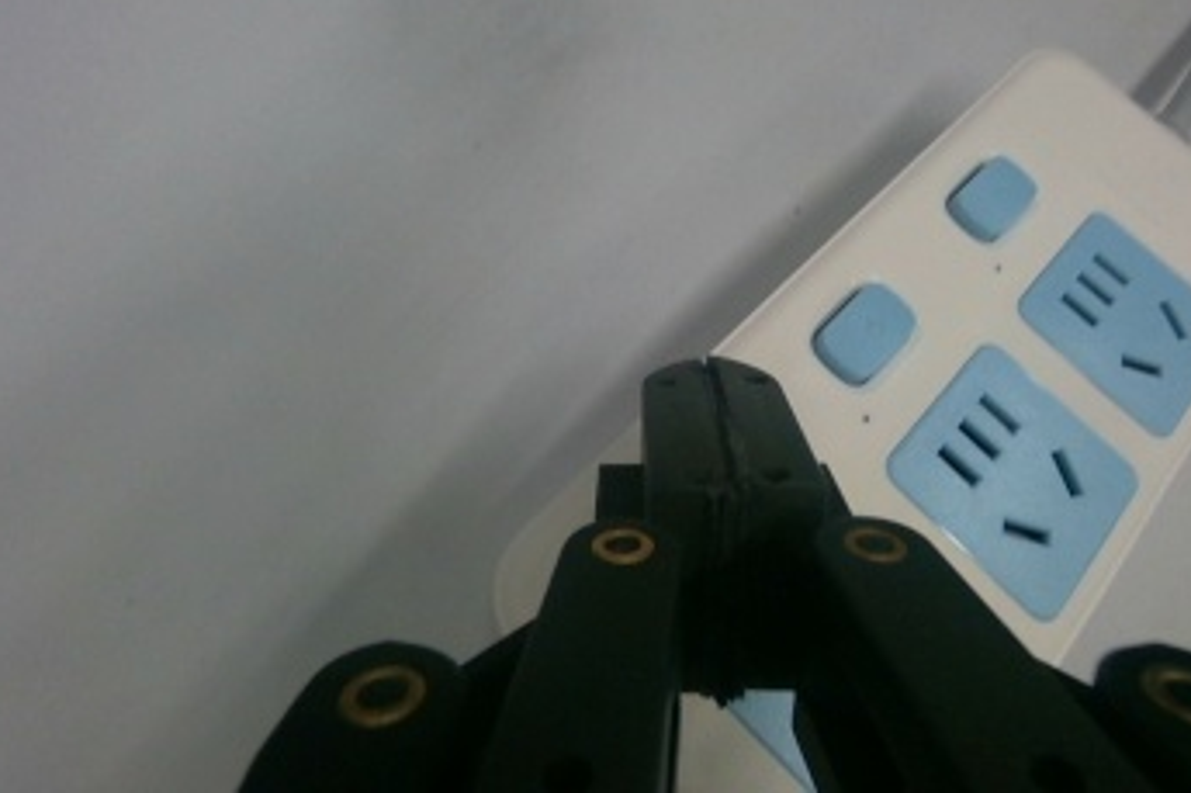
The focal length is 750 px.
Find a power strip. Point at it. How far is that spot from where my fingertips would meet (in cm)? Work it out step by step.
Where the fingertips would meet: pixel (697, 427), depth ≈ 11.4 cm
Power strip: pixel (1002, 341), depth ≈ 13.2 cm
Ahead = object depth - fingertip depth = 13.2 - 11.4 = 1.8 cm
Right of the fingertips ≈ 5.5 cm
Down from the fingertips ≈ -1.4 cm
Total distance = √(ahead² + right² + down²) = √(1.8² + 5.5² + (-1.4)²) = 6.0 cm
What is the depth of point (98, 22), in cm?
15.4
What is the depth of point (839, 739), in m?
0.07
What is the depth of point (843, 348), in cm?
12.5
